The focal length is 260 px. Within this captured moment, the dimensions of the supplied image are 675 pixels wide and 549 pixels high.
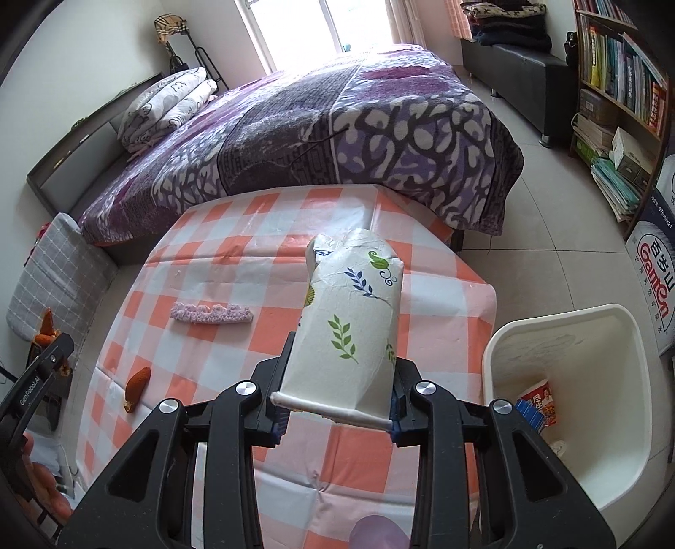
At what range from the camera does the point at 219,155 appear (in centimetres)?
47.6

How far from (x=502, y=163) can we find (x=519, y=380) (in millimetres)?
382

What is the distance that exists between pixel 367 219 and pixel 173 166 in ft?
1.905

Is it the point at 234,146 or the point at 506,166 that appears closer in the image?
the point at 506,166

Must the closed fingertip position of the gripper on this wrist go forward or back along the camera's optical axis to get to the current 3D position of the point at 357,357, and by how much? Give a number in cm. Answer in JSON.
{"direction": "back", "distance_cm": 5.0}

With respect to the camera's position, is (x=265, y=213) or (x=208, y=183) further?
(x=208, y=183)

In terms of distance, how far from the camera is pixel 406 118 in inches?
13.85

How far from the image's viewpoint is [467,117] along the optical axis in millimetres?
322

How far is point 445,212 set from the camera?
0.395 m

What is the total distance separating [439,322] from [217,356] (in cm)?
24.7

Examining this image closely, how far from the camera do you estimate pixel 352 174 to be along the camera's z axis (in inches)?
16.65

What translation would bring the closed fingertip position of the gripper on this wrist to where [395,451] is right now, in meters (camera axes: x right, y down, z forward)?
(0.046, 0.107, 0.045)

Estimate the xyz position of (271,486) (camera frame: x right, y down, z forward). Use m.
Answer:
(-0.060, 0.193, 0.175)

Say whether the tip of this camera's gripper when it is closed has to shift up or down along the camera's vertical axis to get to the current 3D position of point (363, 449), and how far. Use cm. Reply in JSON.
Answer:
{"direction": "down", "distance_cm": 10.9}

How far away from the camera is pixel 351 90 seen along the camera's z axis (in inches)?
18.60

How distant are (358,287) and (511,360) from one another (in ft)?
0.944

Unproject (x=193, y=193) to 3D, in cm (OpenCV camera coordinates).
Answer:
(-35.3, -20.2, 54.1)

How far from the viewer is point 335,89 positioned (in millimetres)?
503

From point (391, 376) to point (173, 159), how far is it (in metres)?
0.807

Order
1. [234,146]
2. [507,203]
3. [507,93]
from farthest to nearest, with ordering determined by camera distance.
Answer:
[507,93], [507,203], [234,146]

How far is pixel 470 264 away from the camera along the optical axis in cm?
54.8

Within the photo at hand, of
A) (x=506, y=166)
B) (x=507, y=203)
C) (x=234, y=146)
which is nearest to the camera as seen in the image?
(x=506, y=166)

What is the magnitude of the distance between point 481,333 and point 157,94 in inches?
76.04

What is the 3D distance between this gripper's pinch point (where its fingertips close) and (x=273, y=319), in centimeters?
17.2

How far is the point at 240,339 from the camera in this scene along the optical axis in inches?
11.02

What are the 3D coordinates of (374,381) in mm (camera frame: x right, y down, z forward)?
(12, 33, 77)

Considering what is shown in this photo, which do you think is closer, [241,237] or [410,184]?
[241,237]
